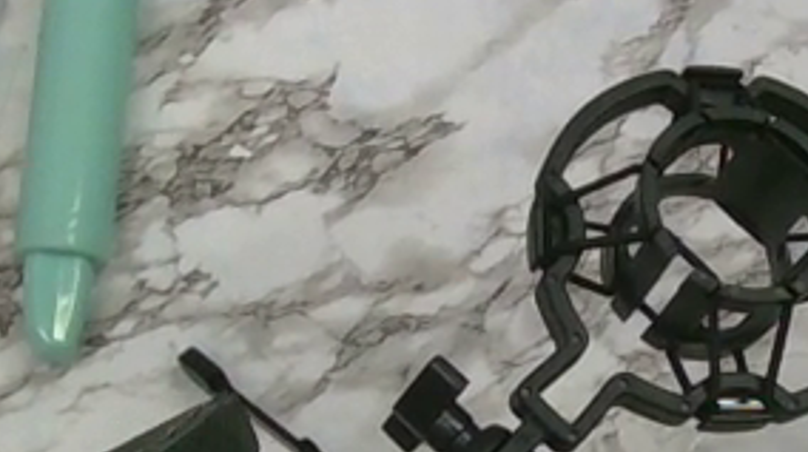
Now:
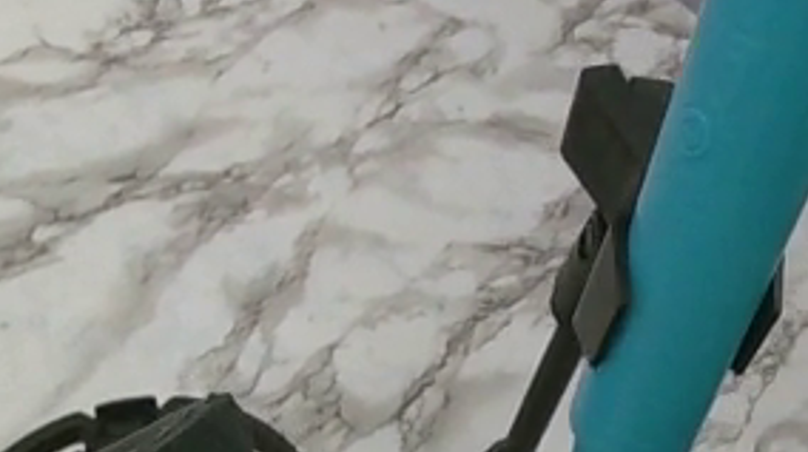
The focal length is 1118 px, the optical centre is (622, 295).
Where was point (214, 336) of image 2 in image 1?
[641, 24]
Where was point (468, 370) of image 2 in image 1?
out of view
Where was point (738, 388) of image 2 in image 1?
out of view
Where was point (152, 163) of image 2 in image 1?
out of view
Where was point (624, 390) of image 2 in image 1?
moved
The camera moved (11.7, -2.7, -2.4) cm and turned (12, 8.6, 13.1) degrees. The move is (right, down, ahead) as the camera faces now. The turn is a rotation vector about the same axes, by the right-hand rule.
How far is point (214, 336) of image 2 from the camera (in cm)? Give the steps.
Same point in image 1: (641, 24)
Lens distortion: small
With the camera's turn undone = (641, 24) rotated by (-12, -8.6, -13.1) degrees = (440, 282)
Parallax in x = 440 - 214 = 226 px
Pixels from centre = 440 - 622 = -182 px
Depth = (focal length × move right - pixels from centre × move ahead) / parallax = (1118 × 11.7 - (-182) × (-2.4)) / 226 = (13080.6 - 436.8) / 226 = 12643.8 / 226 = 55.9 cm
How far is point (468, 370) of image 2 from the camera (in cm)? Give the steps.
Same point in image 1: out of view, so can't triangulate
Depth by eye ≈ 59.1 cm
